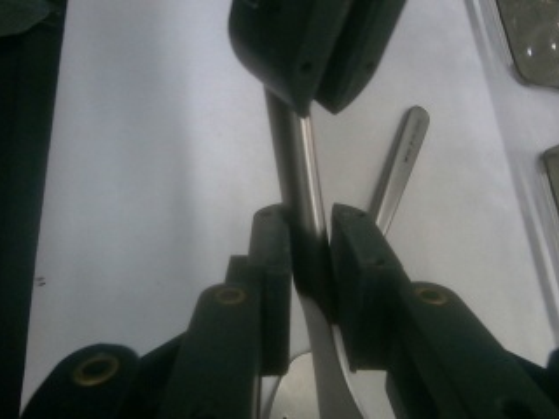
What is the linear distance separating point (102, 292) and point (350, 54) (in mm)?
102

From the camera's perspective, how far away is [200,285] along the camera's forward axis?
0.435 ft

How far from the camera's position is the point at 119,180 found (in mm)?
134

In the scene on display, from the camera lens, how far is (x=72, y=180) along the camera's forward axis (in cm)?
12.8

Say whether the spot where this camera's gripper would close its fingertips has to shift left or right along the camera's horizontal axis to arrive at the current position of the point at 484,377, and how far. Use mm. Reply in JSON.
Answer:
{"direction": "right", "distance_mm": 19}

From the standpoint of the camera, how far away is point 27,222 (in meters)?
0.12

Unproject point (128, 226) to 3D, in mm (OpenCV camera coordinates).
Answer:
(-52, 6, 130)

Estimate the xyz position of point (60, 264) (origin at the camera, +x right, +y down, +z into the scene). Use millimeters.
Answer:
(-70, 17, 119)

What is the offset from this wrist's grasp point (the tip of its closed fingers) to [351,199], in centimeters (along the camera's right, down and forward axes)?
(2.4, -1.1, 5.4)

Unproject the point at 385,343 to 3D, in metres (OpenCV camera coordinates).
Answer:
(0.020, 0.026, 0.074)

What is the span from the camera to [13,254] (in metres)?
0.12

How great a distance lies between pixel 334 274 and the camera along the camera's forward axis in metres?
0.09

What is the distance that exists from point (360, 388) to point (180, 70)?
0.14m

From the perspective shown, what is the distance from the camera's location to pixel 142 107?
5.71 inches

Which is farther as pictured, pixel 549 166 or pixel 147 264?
pixel 549 166

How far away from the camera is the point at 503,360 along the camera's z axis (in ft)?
0.17

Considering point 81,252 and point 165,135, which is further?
point 165,135

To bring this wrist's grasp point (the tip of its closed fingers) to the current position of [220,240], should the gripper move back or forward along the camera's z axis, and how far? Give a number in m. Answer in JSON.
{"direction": "forward", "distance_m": 0.028}

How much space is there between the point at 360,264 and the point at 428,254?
0.11 meters

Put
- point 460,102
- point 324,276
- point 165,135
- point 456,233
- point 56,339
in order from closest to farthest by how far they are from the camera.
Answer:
point 324,276, point 56,339, point 165,135, point 456,233, point 460,102

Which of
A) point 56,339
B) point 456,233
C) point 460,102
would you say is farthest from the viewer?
point 460,102

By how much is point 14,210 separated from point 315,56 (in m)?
0.11

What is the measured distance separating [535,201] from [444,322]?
0.618 feet

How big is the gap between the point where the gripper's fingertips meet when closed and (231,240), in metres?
0.04

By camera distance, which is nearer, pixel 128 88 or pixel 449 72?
pixel 128 88

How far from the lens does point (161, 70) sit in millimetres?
153

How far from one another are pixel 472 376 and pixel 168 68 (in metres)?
0.15
